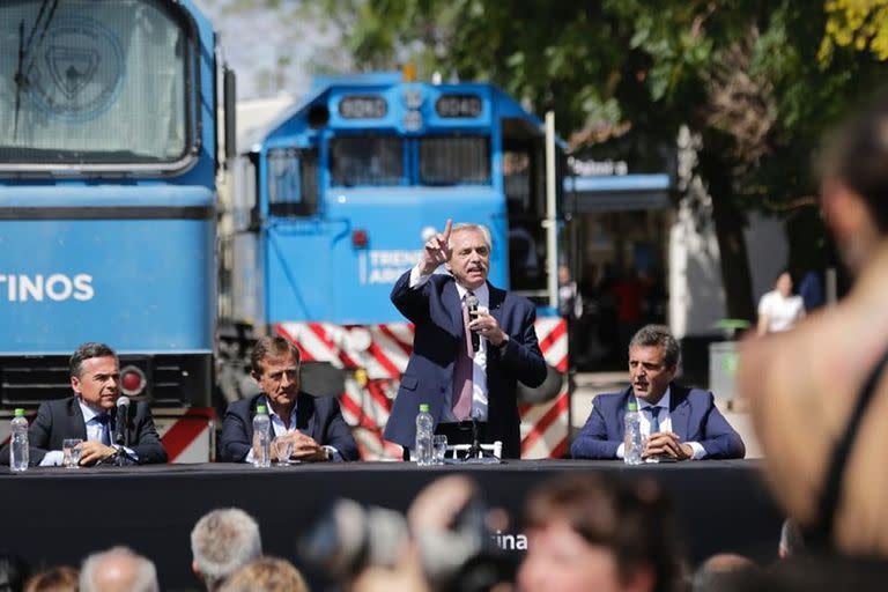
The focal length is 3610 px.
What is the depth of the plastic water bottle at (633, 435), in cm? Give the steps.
Opposite edges: (634, 398), (632, 464)
Real span across the line of sight ≈ 27.1 cm
Span in pixels = √((634 − 632)² + (464 − 398)²) = 66 px
Depth = focal length × real span ÷ span in pixels = 3610 × 27.1 ÷ 66 = 1482.3 cm
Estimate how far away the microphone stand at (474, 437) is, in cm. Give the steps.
Opposite edges: (477, 415), (473, 459)
Real span across the line of sight ≈ 18.2 cm
Span in pixels = √((477 − 473)² + (459 − 415)²) = 44 px
Depth = focal length × real span ÷ span in pixels = 3610 × 18.2 ÷ 44 = 1493.2 cm
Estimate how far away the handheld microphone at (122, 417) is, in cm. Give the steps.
Opposite edges: (123, 395), (119, 445)
Real span across the line of sight ≈ 22.9 cm
Span in pixels = √((123 − 119)² + (445 − 395)²) = 50 px
Depth = focal length × real span ÷ span in pixels = 3610 × 22.9 ÷ 50 = 1653.4 cm
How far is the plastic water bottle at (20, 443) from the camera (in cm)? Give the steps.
Opposite edges: (19, 408), (19, 471)
Real span across the line of sight ≈ 25.9 cm
Span in pixels = 471 − 408 = 63 px
Depth = focal length × real span ÷ span in pixels = 3610 × 25.9 ÷ 63 = 1484.1 cm
